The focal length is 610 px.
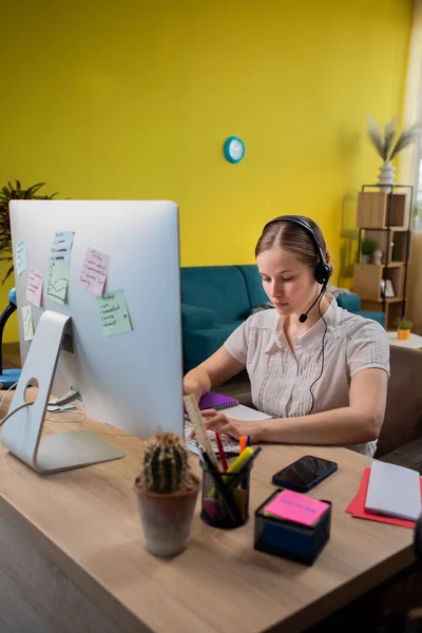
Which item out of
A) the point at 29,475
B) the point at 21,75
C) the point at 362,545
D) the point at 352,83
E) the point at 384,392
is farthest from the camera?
the point at 352,83

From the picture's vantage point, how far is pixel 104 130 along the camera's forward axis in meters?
4.36

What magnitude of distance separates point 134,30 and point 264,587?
442cm

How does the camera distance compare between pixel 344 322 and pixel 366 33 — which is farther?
pixel 366 33

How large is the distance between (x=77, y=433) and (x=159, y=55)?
13.0 feet

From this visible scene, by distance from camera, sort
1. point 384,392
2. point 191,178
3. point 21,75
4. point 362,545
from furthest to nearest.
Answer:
1. point 191,178
2. point 21,75
3. point 384,392
4. point 362,545

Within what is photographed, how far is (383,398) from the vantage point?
1.41 metres

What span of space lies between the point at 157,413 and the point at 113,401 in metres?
0.13

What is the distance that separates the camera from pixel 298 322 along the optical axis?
1.67 meters

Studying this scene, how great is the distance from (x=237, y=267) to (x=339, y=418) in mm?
3742

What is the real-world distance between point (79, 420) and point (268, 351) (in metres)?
0.55

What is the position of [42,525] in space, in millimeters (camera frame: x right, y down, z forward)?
(-263, 327, 945)

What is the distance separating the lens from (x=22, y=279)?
1335 mm

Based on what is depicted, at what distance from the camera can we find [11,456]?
122 cm

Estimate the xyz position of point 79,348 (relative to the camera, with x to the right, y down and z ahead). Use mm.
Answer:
(-254, 62, 1172)

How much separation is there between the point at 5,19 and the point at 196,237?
208cm

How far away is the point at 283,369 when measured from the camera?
164 cm

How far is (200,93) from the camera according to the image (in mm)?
4867

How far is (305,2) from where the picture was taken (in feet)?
17.9

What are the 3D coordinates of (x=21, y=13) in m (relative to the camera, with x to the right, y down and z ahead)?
(-1.22, -1.95, 3.90)

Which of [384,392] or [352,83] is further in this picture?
[352,83]

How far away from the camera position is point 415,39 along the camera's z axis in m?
6.25
